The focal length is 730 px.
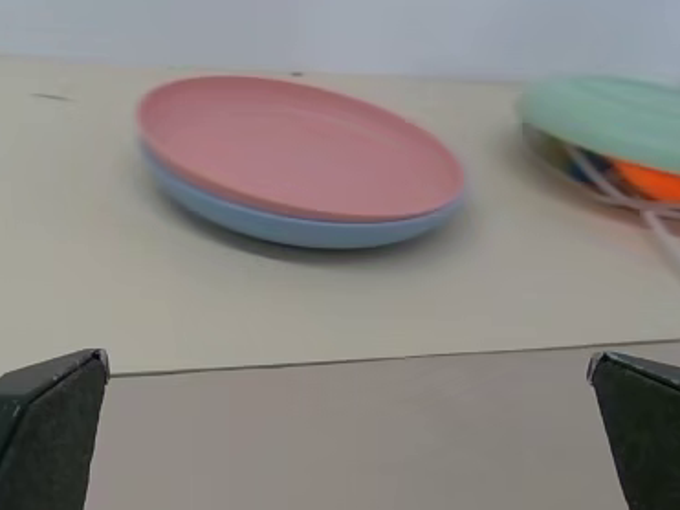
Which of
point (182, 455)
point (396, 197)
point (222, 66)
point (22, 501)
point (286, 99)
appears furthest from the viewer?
point (222, 66)

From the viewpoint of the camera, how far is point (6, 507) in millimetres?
63

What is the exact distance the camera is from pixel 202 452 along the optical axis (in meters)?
0.239

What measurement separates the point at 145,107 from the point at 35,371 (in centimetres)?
35.5

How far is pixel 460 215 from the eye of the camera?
17.42 inches

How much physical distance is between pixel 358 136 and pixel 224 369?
243 millimetres

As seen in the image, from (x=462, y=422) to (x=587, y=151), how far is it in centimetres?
26.7

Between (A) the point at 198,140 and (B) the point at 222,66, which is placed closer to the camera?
(A) the point at 198,140

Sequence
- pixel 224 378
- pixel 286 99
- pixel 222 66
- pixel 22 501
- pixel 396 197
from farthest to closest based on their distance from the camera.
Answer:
pixel 222 66
pixel 286 99
pixel 396 197
pixel 224 378
pixel 22 501

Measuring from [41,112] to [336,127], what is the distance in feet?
0.644

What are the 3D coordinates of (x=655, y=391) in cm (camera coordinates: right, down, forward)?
(3.8, 1.7, 8.8)

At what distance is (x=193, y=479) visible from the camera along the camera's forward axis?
227 mm

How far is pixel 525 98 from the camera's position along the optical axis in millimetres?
518

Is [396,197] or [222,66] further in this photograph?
[222,66]

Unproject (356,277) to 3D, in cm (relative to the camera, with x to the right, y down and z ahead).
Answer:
(0.8, 1.2, 35.8)

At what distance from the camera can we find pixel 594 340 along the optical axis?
0.345m

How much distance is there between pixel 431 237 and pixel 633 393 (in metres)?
0.319

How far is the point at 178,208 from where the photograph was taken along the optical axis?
0.389 metres

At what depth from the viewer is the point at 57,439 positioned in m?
0.079

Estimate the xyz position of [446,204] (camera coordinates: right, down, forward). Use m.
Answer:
(0.056, -0.026, 0.396)

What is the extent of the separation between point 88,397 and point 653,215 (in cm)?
44.4

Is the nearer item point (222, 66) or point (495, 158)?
point (495, 158)

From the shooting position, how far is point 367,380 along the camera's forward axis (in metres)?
0.289
